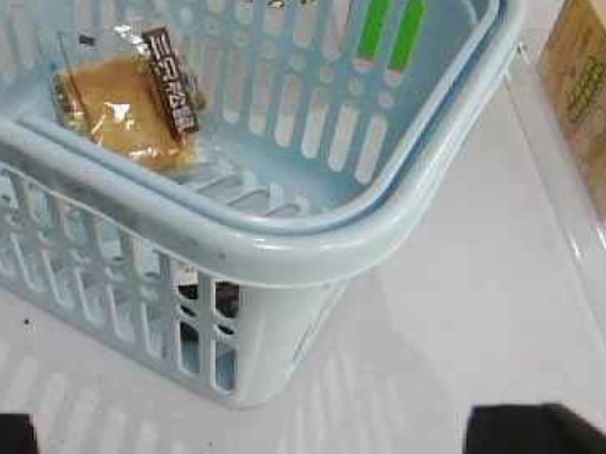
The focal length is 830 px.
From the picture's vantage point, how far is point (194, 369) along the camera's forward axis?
1.372 ft

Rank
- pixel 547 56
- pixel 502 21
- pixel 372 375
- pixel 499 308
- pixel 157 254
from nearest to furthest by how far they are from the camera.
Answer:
pixel 157 254 → pixel 502 21 → pixel 372 375 → pixel 499 308 → pixel 547 56

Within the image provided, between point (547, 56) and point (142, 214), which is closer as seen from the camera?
point (142, 214)

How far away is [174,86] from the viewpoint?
48.0cm

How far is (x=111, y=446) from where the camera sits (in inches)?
16.35

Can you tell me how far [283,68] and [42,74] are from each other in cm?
17.8

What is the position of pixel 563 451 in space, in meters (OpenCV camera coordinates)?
(0.029, 0.025, 0.097)

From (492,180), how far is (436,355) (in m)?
0.149

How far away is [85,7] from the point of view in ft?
1.739

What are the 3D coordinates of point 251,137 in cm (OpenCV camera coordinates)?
(-3.3, -5.8, 53.4)

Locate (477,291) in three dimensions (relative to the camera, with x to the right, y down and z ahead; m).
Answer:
(0.104, 0.039, 0.510)

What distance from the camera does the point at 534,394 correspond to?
470 mm

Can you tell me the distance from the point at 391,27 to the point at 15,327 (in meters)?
0.259

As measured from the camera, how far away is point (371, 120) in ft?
1.573

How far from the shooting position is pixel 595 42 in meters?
0.557

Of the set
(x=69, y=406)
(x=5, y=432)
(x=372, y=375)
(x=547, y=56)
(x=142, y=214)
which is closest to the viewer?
(x=5, y=432)

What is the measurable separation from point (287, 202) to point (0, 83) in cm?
19.9

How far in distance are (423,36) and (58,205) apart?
0.204m

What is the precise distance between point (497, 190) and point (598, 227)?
66 mm

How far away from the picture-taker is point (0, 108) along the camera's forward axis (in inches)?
20.85

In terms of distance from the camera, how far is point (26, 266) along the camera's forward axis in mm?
422

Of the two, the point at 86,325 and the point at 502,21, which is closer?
the point at 502,21

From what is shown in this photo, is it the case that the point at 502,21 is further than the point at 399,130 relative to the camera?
No
